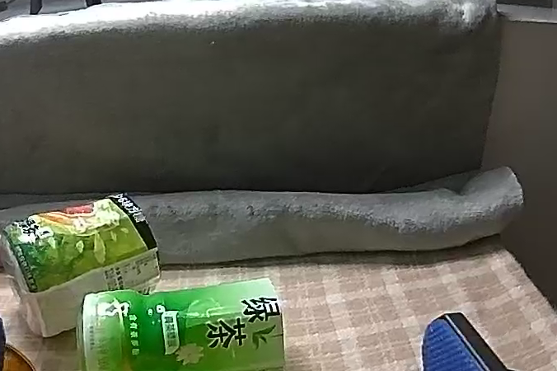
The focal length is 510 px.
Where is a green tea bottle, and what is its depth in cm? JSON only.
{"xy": [183, 335], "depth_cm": 26.8}
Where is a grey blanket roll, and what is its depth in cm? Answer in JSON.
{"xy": [290, 218], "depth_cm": 39.2}
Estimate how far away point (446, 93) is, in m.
0.403
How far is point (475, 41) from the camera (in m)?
0.380
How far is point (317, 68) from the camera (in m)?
0.395
